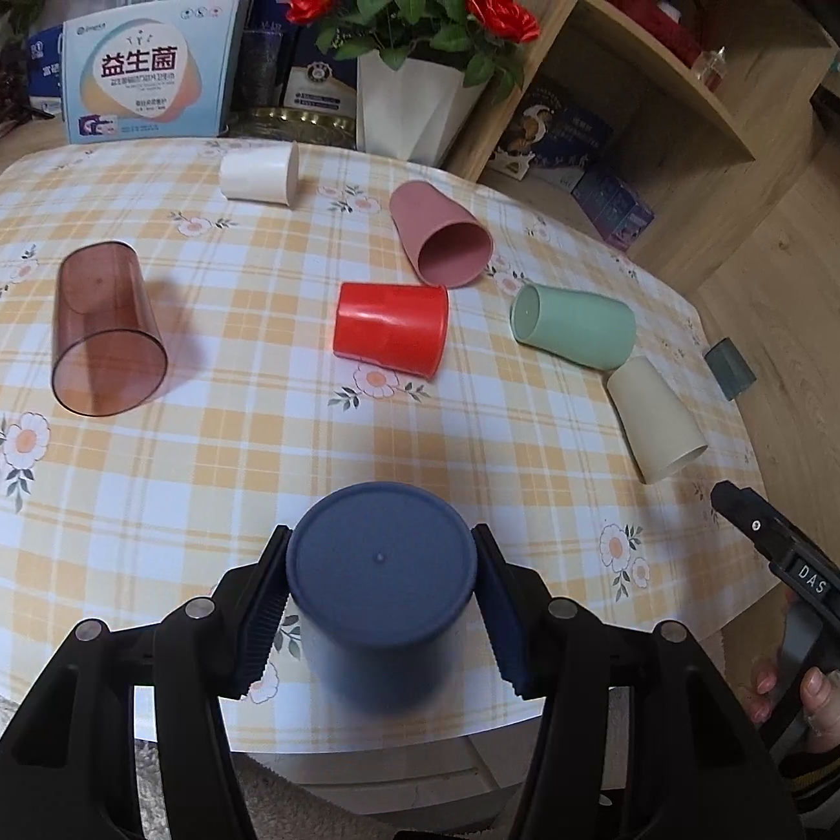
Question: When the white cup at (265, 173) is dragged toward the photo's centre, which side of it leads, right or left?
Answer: Right

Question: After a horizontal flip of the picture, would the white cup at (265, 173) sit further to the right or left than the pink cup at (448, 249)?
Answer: Right

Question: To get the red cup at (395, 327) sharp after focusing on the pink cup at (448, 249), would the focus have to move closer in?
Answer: Yes

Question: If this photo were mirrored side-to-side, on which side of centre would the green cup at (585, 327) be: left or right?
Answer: Left

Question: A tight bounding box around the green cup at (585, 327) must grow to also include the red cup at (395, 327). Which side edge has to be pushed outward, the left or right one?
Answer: Left

